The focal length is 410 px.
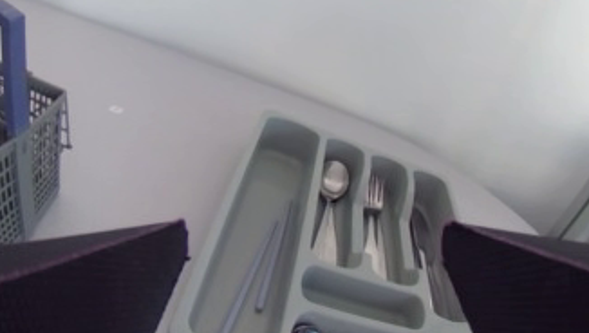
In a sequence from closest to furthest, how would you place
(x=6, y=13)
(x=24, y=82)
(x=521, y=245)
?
(x=521, y=245) < (x=6, y=13) < (x=24, y=82)

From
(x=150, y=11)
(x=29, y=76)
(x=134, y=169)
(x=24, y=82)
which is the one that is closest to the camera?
(x=24, y=82)

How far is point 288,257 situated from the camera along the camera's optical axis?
400 millimetres

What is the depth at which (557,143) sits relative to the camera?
2.590ft

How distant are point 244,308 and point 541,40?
0.722m

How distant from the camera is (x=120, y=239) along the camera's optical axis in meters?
0.073

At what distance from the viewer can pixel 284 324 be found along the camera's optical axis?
31.6 centimetres

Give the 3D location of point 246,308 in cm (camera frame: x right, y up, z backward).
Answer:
(-4.4, -13.0, -35.8)

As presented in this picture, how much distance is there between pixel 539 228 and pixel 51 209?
103.8 cm

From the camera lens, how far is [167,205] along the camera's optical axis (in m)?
0.430

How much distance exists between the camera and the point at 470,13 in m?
0.673

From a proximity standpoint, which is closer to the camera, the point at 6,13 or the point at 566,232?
the point at 6,13

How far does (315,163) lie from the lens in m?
0.495

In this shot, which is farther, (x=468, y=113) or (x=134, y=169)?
(x=468, y=113)

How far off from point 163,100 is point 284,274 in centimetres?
34.8

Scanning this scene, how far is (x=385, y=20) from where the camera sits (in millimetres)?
702

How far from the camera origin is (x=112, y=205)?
1.310 ft

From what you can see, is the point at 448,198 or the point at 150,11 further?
the point at 150,11

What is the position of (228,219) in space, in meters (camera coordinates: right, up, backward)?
(-0.066, -0.054, -0.408)

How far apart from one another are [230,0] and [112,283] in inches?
28.64

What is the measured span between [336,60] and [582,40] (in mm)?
520

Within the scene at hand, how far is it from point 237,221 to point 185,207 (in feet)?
0.196

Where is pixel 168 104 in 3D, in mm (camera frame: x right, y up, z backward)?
(-191, 91, -597)
